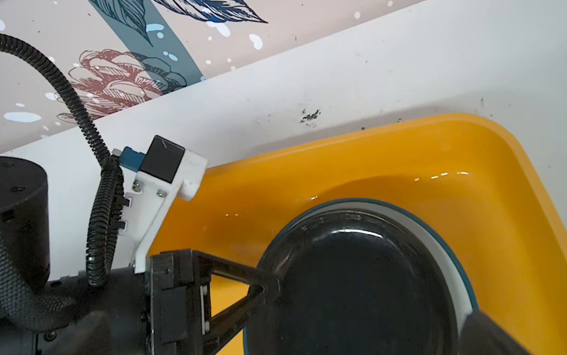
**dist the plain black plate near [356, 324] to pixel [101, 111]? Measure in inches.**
23.4 inches

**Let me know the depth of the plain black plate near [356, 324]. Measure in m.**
0.282 meters

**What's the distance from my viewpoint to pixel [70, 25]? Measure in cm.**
52.0 centimeters

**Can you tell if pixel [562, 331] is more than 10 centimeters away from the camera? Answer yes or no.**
yes

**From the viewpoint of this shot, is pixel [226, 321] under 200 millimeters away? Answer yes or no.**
no

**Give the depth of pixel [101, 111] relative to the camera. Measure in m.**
0.660 meters

